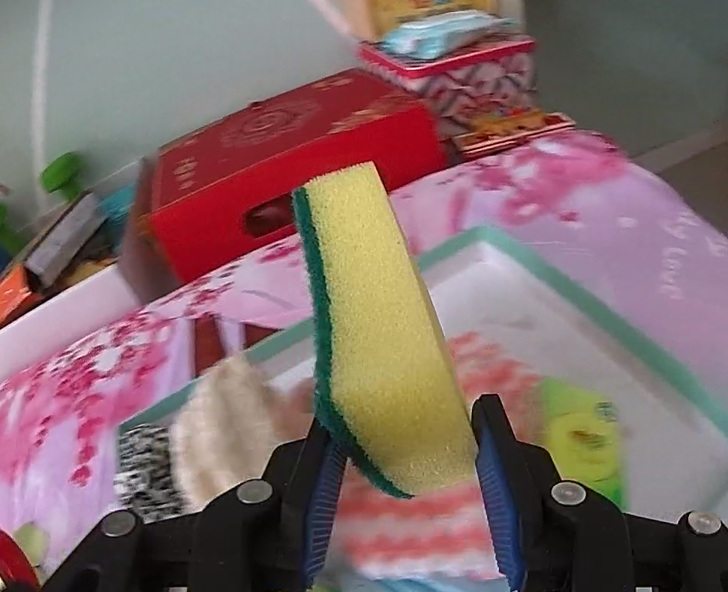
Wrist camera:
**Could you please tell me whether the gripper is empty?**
No, the gripper is holding something.

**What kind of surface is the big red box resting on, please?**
A pink floral-patterned cloth

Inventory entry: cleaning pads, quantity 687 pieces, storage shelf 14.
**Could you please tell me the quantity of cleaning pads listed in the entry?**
687 pieces

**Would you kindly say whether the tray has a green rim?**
Yes, the tray has a green rim.

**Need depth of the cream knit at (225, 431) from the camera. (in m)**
about 0.169 m

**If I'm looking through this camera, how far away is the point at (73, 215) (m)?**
about 0.491 m

